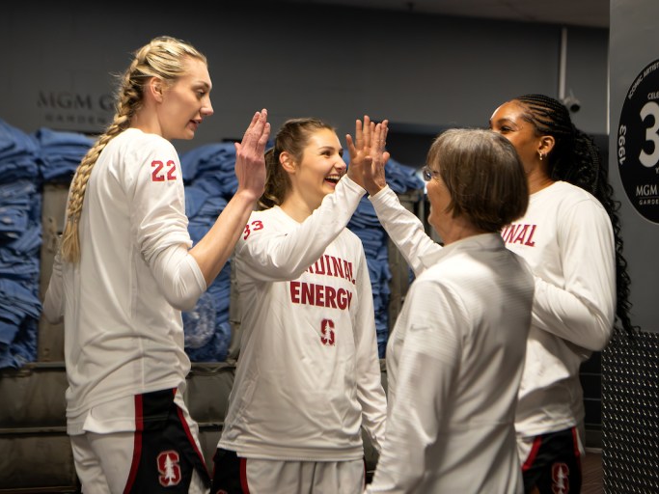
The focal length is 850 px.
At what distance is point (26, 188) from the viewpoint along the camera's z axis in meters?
4.36

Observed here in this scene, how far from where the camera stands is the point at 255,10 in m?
7.58

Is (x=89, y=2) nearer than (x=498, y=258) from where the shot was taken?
No

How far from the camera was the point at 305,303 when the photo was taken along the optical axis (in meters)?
2.61

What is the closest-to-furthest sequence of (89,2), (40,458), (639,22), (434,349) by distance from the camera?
(434,349) < (639,22) < (40,458) < (89,2)

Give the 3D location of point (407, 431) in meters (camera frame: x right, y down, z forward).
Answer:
(0.14, 0.32, 1.47)

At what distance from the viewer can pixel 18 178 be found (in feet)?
14.3

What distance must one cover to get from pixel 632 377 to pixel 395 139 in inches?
221

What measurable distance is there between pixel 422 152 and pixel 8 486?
17.6 ft

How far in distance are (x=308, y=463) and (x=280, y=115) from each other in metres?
5.44

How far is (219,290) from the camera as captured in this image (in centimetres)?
455

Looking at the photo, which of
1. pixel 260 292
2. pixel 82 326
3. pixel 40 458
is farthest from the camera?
pixel 40 458

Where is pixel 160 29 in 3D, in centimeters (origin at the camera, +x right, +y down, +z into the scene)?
(-146, -188, 733)

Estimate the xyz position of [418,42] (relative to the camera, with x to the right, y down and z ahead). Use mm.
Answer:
(843, -1938, 8092)

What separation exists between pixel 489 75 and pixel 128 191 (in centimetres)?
679

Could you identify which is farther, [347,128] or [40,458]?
[347,128]

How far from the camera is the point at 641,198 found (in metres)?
3.14

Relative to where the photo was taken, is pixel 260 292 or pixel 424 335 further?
pixel 260 292

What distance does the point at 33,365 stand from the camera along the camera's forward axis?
14.3 feet

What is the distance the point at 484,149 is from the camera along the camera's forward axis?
1623mm

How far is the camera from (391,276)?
15.8 ft

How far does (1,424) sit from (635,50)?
3445 mm

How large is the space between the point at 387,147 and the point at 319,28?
1.42m
